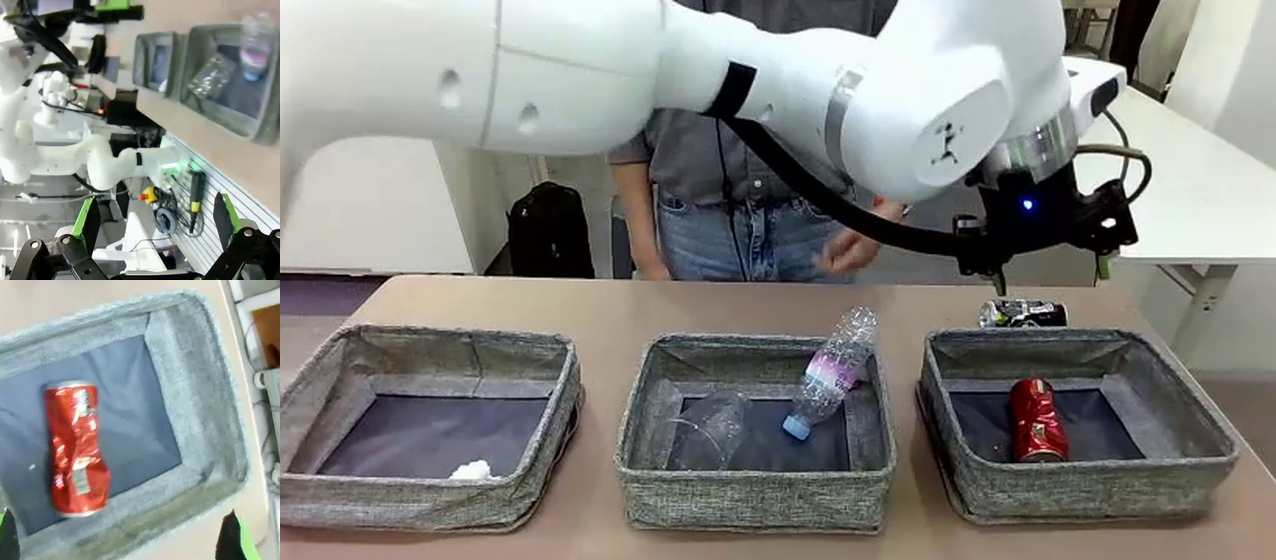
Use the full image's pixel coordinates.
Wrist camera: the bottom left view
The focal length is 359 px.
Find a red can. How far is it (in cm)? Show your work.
Location: (77, 451)
Endpoints: (72, 380), (82, 516)
Span in the image = √((82 - 72)² + (516 - 380)²) = 136 px
Real span ≈ 12.6 cm
Distance = focal length × real span / span in the image = 359 × 12.6 / 136 = 33.3 cm
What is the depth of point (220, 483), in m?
0.391
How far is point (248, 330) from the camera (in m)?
1.499
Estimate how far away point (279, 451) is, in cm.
154.9
